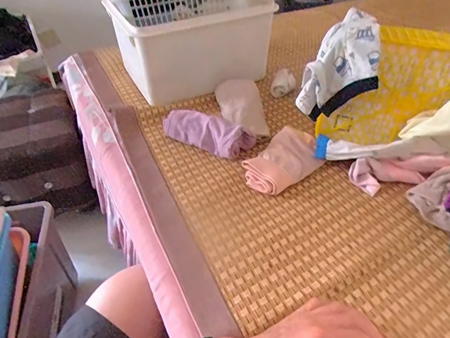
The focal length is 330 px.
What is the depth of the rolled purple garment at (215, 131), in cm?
64.6
